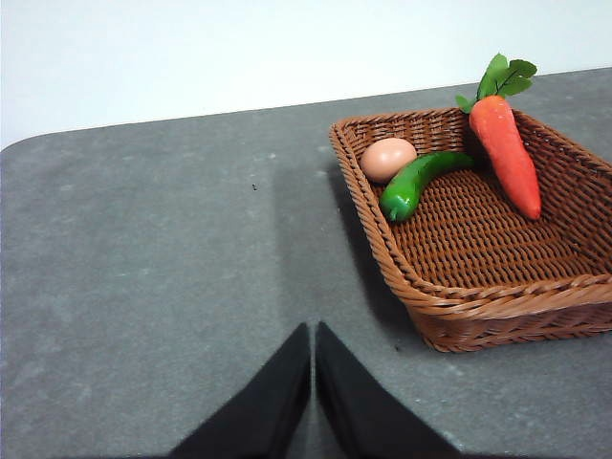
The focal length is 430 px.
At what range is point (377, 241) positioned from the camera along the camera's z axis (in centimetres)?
26.1

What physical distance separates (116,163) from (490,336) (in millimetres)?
494

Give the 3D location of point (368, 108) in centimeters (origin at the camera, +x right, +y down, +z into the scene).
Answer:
(8.8, -19.4, 69.1)

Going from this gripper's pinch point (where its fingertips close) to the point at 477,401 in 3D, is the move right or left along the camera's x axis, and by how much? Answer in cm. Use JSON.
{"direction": "right", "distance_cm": 8.9}

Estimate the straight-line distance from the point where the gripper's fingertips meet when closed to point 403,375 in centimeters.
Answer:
15.3

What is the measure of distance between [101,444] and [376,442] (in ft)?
0.717

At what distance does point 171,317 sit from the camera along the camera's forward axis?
31.0cm

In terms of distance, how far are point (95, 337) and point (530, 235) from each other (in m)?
0.332

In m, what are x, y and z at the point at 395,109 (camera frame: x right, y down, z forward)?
(0.128, -0.188, 0.678)

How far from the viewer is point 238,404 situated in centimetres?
8.0

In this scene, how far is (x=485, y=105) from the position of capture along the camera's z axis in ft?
1.383

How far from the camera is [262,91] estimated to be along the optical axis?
0.712 metres

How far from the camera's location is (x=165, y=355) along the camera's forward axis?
0.280m

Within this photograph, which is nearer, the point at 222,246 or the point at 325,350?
the point at 325,350

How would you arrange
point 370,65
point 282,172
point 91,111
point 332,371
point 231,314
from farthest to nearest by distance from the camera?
1. point 370,65
2. point 91,111
3. point 282,172
4. point 231,314
5. point 332,371

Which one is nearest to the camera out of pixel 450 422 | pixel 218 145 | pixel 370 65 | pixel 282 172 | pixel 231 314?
pixel 450 422

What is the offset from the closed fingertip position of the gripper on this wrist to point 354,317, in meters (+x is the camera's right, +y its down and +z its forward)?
(0.027, 0.031, 0.174)

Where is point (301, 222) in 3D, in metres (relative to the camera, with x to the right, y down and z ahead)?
(-0.011, -0.007, 0.407)

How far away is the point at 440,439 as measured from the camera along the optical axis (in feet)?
0.228

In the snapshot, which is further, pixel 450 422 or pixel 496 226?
pixel 496 226

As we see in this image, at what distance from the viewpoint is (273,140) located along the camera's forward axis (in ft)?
1.955

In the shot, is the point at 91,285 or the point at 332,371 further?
the point at 91,285

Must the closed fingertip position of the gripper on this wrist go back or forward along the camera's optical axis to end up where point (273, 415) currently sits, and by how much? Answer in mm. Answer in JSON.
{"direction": "back", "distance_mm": 47}

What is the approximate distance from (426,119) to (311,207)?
0.499 feet

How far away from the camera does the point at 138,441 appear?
231 millimetres

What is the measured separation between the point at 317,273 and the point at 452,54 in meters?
0.571

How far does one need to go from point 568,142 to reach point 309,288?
9.94 inches
